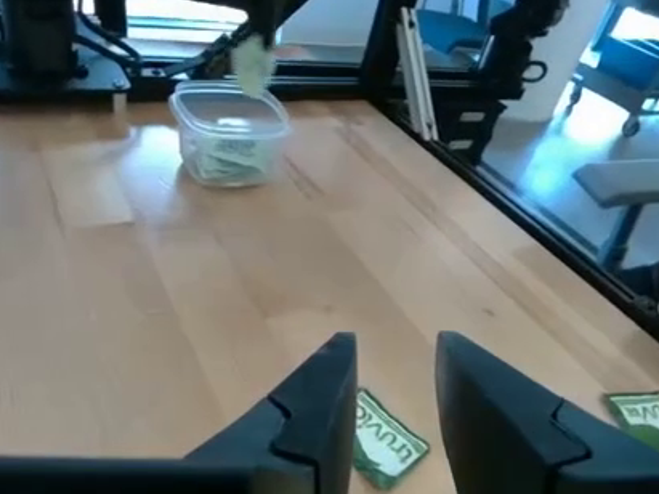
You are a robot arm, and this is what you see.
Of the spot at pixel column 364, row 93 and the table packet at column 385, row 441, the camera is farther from the spot at pixel column 364, row 93.
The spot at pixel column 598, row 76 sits 348 centimetres from the camera.
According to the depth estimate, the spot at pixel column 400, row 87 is 65 centimetres from the camera.
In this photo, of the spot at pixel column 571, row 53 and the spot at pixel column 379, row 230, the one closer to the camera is the spot at pixel column 379, row 230.
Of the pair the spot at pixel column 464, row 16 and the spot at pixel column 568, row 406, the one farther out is the spot at pixel column 464, row 16.
